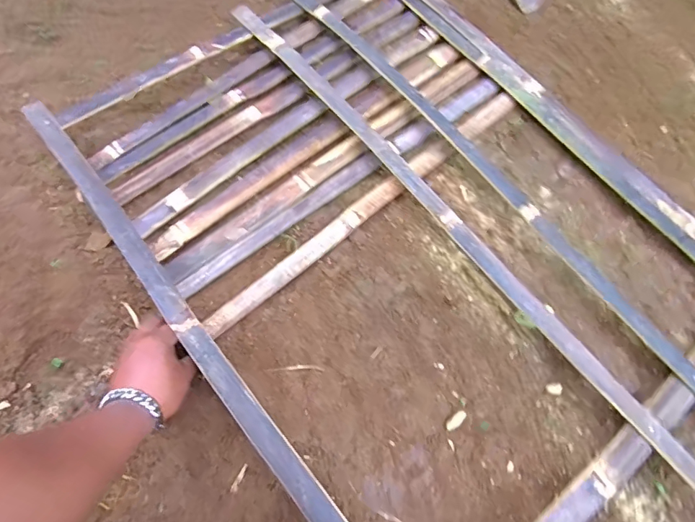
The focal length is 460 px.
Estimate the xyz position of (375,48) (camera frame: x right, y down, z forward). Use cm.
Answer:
(4.6, -35.1, 75.7)

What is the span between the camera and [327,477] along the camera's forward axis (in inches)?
21.57

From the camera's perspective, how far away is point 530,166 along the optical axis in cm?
70.0

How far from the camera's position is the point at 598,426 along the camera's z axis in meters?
0.569

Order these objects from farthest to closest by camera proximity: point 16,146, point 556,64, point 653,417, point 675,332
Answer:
point 556,64 → point 16,146 → point 675,332 → point 653,417

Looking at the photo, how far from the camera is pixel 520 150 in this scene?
70.6cm

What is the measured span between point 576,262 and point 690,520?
0.326 m

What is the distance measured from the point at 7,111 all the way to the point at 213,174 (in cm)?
35.2

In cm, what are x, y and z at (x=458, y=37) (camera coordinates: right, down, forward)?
(18.4, -36.8, 75.6)

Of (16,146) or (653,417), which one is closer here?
(653,417)

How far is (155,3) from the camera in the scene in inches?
31.29

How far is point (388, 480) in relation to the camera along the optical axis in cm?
54.9

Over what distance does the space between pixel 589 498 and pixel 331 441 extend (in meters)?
0.294

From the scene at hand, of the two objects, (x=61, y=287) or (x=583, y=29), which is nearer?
(x=61, y=287)

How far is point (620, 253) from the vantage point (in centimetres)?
65.4

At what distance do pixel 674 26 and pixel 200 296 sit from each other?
36.25 inches

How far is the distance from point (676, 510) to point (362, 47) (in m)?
0.761

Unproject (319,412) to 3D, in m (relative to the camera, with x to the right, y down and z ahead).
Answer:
(-0.034, 0.188, 0.569)

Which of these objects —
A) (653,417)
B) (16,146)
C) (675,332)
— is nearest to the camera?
(653,417)

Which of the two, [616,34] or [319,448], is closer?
[319,448]

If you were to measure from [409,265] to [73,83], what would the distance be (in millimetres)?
612

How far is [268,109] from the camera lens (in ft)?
2.337

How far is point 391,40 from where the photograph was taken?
0.774 meters
